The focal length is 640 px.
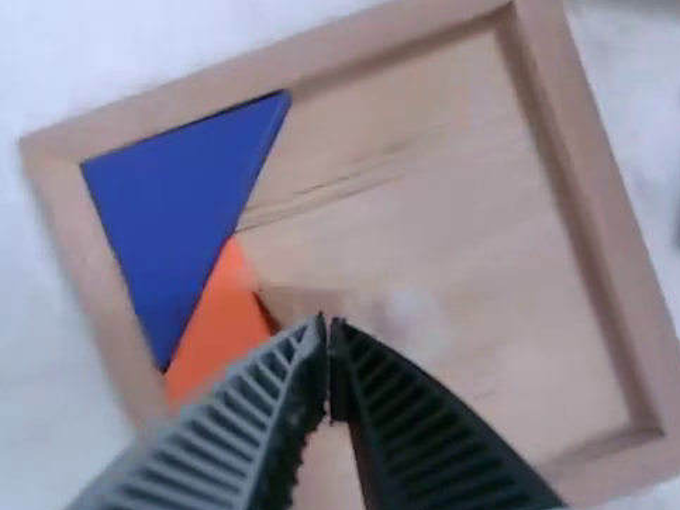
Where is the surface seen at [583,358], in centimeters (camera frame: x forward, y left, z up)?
(15.5, -5.8, -2.5)

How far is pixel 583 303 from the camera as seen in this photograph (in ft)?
0.499

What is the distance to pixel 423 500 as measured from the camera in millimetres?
90

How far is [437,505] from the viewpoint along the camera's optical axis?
8.9 centimetres

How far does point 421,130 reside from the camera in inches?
5.68

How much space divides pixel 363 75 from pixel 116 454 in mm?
108

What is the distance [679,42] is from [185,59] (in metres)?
0.112

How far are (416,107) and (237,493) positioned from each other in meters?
0.090

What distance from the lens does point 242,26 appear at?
0.140 m

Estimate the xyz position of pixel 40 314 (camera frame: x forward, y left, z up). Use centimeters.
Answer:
(15.3, 7.1, -1.4)

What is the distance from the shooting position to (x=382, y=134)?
0.144 metres

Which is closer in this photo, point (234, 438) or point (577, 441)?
point (234, 438)

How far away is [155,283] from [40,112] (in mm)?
47

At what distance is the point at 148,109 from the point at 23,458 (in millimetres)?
91

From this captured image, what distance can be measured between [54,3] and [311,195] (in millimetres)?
71

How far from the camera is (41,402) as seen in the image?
15.8cm

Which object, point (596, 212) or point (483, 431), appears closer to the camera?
point (483, 431)

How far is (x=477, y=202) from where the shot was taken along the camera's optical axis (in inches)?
5.81

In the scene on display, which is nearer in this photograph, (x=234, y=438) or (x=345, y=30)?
(x=234, y=438)

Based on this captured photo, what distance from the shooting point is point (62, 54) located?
14.2 cm

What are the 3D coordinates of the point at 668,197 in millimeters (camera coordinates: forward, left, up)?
(149, -77, 13)
